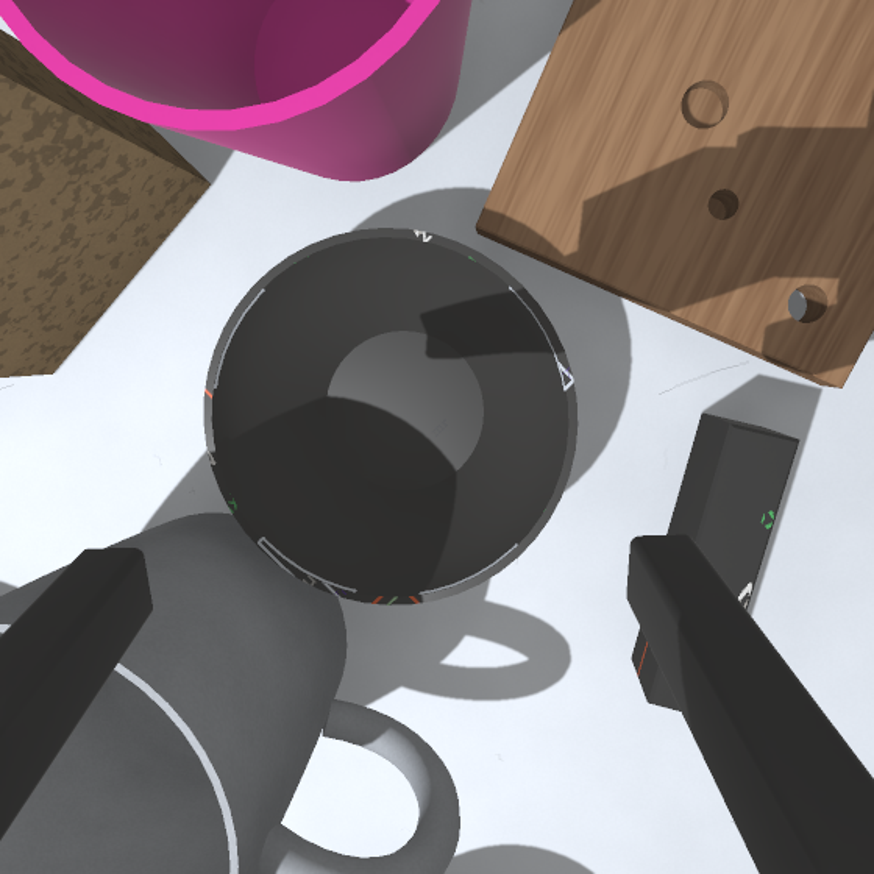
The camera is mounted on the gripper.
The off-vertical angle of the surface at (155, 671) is 0°.
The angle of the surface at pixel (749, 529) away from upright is 90°.
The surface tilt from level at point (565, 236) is 0°.
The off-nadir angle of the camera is 10°.
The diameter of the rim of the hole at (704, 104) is 1 centimeter.
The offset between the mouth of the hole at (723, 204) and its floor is 1 centimeter.
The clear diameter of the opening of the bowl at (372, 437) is 9 centimeters.
